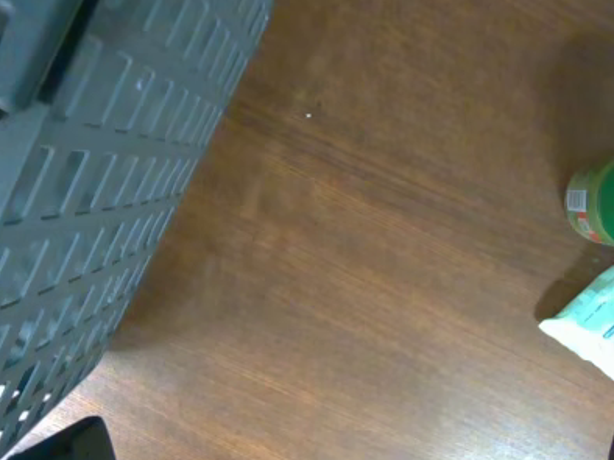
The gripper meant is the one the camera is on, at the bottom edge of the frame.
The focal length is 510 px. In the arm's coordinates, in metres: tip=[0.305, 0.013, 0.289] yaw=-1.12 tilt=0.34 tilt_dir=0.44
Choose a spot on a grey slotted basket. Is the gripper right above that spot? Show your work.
Grey slotted basket: pixel (64, 181)
Spot straight below the gripper: (364, 263)
Error right in the image ≈ -0.108 m
Error up in the image ≈ 0.052 m
Image right, in the arm's axes = (cos(yaw), sin(yaw)) = (cos(-1.12), sin(-1.12)) = (0.436, -0.900)
Image up, in the arm's axes = (-sin(yaw), cos(yaw)) = (0.900, 0.436)
Move = error right × image right + error up × image up = -0.108 × (0.436, -0.900) + 0.052 × (0.900, 0.436) = (0.000, 0.120) m
New position = tip + move = (0.305, 0.013) + (0.000, 0.120) = (0.305, 0.133) m
Distance to move = √(0.000² + 0.120²) = 0.120 m
Lined up (within 0.02 m)? 0.120 ≥ 0.02, so no
